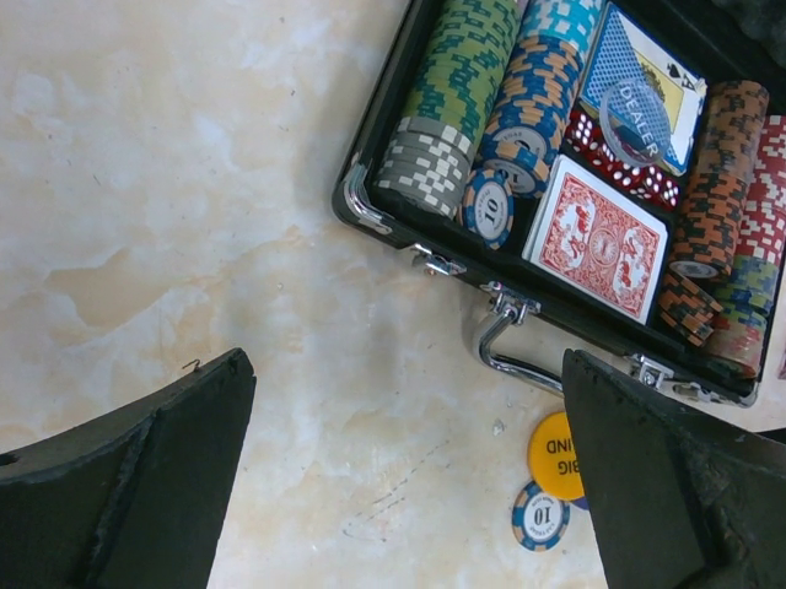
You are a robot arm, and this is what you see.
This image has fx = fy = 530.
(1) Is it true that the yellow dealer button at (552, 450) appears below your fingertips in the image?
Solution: yes
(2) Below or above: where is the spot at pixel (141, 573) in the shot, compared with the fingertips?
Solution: below
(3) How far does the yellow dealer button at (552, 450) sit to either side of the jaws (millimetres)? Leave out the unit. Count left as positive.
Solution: -82
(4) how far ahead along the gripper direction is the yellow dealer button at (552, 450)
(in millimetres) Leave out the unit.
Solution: 45
